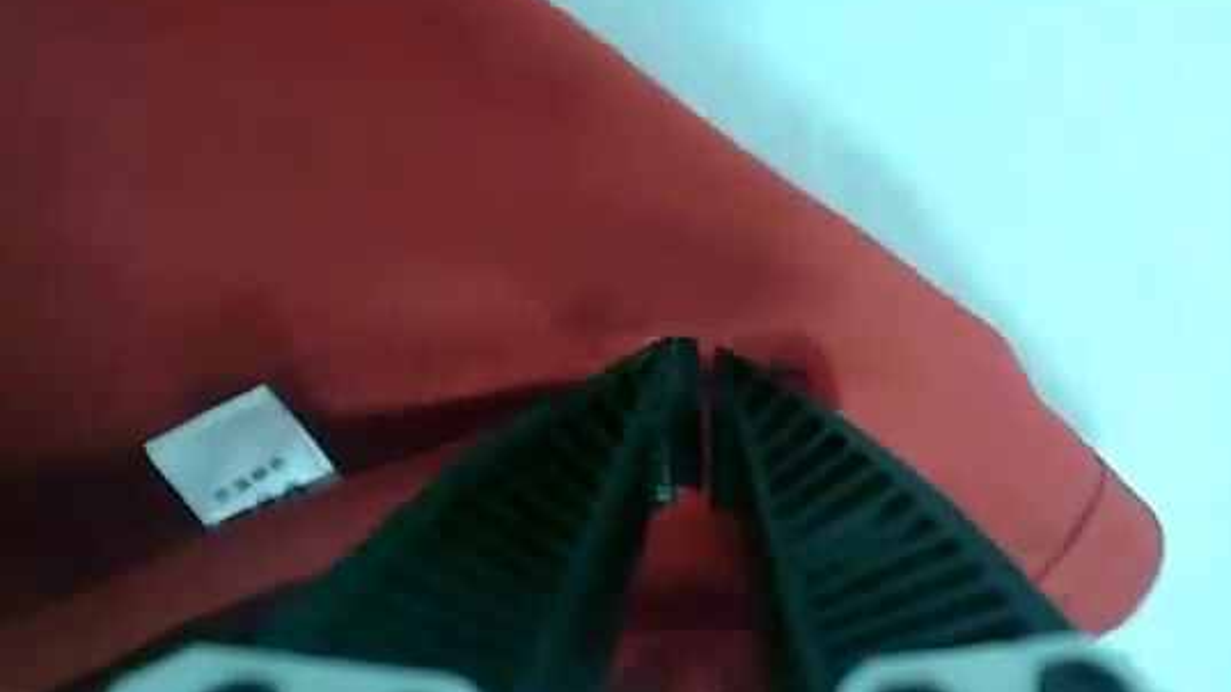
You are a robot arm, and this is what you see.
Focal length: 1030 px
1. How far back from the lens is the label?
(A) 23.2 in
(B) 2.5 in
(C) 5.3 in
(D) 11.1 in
C
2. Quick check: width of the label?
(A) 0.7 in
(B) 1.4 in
A
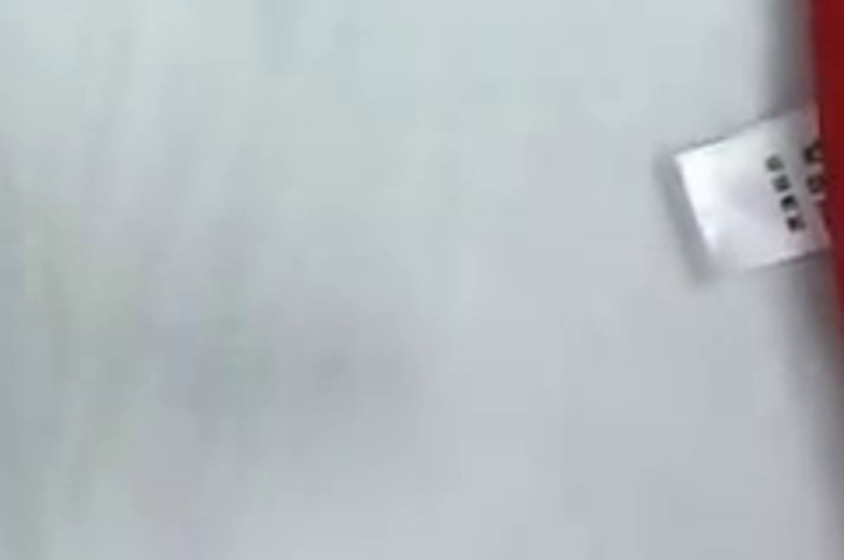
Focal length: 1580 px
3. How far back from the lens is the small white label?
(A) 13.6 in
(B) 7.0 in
B
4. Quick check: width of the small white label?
0.7 in.
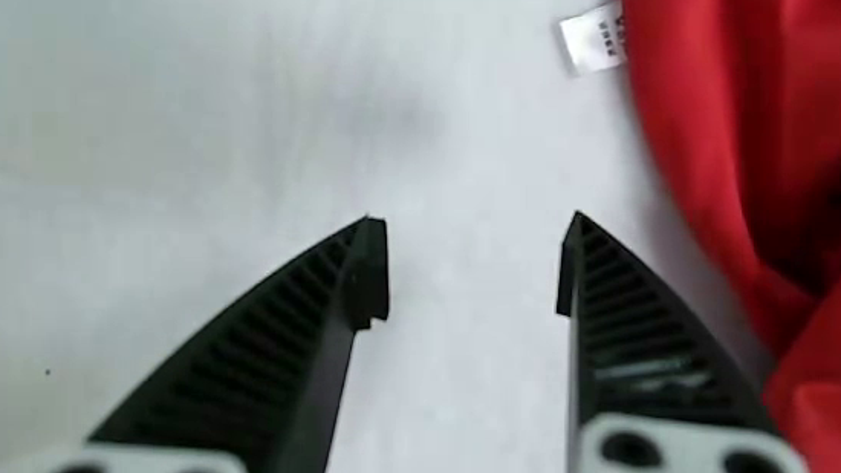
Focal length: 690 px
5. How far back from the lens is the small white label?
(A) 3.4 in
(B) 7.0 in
B
